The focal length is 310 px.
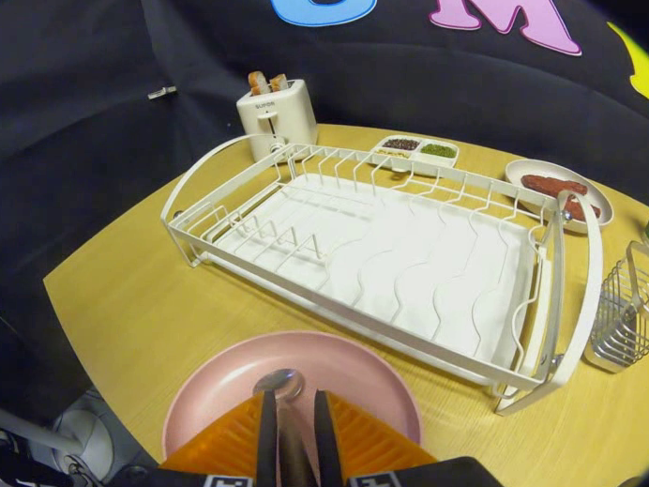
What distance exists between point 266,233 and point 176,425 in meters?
0.30

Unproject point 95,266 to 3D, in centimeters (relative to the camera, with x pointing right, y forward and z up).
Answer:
(-40.2, 43.2, -3.5)

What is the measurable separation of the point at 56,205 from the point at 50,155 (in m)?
0.19

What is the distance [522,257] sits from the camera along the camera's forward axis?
30.9 centimetres

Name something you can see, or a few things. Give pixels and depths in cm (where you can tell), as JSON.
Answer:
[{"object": "wooden table", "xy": [128, 317], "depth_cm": 32.6}, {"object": "spoon", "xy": [287, 434]}, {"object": "wire basket", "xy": [632, 317]}, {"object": "pink plate", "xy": [240, 373], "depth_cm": 21.5}, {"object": "dish rack", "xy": [385, 256], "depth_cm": 34.0}, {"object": "white toaster", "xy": [278, 114], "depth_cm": 49.8}]

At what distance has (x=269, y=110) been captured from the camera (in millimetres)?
491

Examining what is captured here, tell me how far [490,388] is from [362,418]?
0.526 feet

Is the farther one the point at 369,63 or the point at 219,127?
the point at 219,127

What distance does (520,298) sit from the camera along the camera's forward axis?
0.27m

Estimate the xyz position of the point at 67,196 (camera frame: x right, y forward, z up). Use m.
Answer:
(-0.788, 0.703, 0.198)

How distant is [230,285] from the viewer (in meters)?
0.35

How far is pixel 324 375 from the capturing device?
0.22 meters

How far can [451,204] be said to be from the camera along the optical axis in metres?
0.40

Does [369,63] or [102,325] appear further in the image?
[369,63]

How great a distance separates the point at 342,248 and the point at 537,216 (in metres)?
0.29

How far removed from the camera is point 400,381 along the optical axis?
0.637 ft

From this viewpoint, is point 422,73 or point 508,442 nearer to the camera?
point 508,442

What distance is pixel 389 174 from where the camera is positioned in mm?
507
